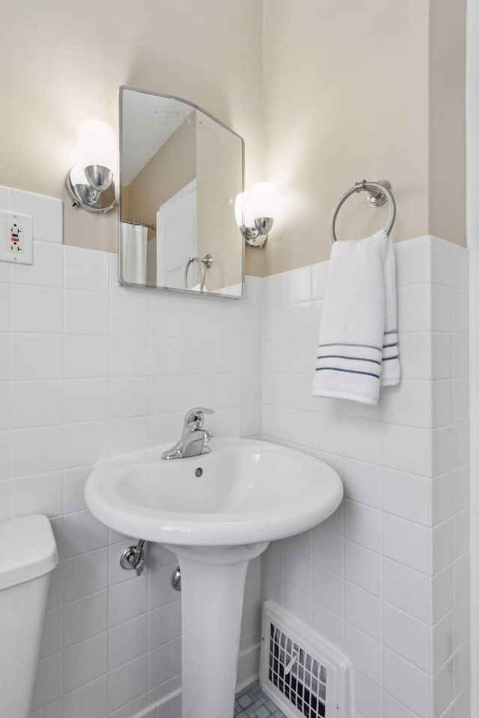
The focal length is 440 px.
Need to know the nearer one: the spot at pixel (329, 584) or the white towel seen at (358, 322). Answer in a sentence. Comparing the spot at pixel (329, 584) with the white towel seen at (358, 322), the nearer to the camera is the white towel seen at (358, 322).
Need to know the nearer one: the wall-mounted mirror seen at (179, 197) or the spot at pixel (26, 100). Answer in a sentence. Comparing the wall-mounted mirror seen at (179, 197) with the spot at pixel (26, 100), the nearer to the camera is the spot at pixel (26, 100).
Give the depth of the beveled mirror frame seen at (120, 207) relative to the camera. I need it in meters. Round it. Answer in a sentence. In camera coordinates, the beveled mirror frame seen at (120, 207) has a depth of 1.01 meters.
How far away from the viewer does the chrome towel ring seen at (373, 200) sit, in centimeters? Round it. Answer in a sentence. From where the picture was taken, the chrome towel ring seen at (373, 200) is about 96 centimeters away.
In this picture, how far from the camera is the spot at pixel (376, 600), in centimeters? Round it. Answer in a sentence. The estimated depth of the spot at pixel (376, 600) from the camera is 96 centimeters.
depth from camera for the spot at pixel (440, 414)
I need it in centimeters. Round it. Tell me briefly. The depth of the spot at pixel (440, 414) is 89 centimeters.
